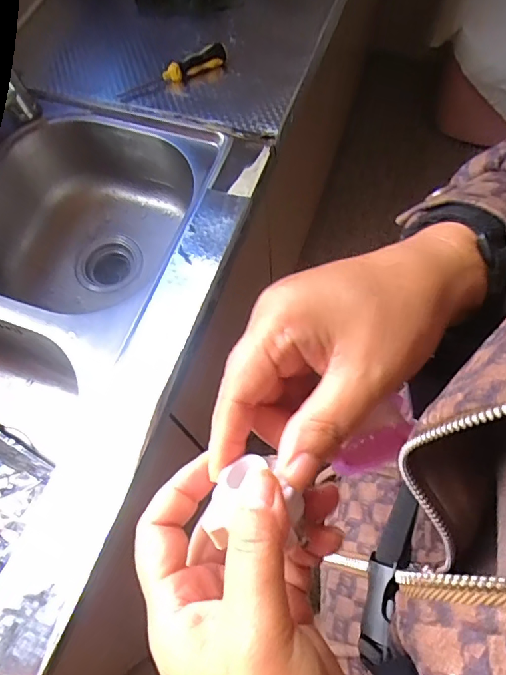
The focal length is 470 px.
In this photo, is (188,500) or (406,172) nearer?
(188,500)

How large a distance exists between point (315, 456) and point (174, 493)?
6.5 centimetres

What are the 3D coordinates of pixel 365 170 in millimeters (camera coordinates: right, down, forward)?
(372, -550, 1547)

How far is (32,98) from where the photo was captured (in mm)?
689

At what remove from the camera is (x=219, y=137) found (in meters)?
0.66

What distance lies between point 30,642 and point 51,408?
0.33 metres

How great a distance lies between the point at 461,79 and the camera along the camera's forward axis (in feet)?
4.51

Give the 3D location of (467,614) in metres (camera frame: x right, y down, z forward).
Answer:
(0.056, 0.073, 0.123)

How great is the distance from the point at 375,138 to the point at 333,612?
1.51 metres

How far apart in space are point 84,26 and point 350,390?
1.05 m

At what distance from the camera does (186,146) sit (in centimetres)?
67.1

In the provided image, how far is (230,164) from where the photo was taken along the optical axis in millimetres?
625

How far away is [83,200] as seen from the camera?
79.3 cm

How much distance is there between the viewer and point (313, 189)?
148.3 centimetres

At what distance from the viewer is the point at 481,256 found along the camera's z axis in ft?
0.66

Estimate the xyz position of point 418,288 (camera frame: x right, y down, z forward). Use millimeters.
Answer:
(65, -19, 183)

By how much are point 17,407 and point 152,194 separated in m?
0.40

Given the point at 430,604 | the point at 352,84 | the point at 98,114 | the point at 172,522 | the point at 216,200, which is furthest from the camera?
the point at 352,84

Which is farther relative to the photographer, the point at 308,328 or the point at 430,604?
the point at 308,328

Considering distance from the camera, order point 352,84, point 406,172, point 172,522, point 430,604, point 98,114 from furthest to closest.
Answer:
point 406,172
point 352,84
point 98,114
point 172,522
point 430,604

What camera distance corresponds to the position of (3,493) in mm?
587

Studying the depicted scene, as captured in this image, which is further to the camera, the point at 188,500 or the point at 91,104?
the point at 91,104

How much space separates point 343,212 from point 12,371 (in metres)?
1.15
